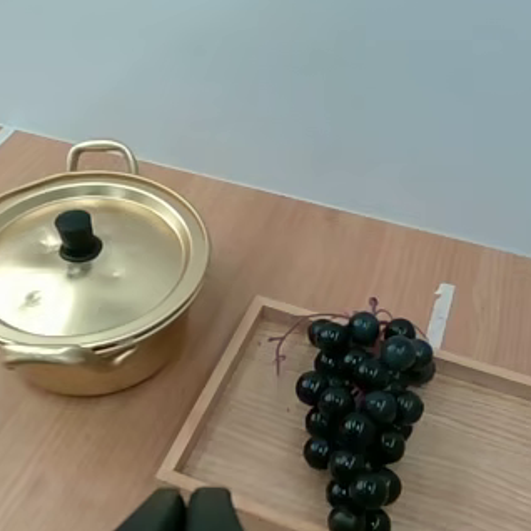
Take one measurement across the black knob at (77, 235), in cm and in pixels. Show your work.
Physical span ~ 3.4 cm
Edge pixels: (73, 209), (83, 263)
Span in the image = sqrt((83 - 73)**2 + (263 - 209)**2) = 55 px
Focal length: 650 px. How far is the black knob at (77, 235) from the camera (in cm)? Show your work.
Depth = focal length * physical span / span in the image = 650 * 3.4 / 55 = 40.2 cm
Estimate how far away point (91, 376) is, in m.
0.41
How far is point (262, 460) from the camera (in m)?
0.40
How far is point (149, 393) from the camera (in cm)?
44.4
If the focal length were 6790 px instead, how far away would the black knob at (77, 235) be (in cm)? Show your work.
Depth = focal length * physical span / span in the image = 6790 * 3.4 / 55 = 419.7 cm
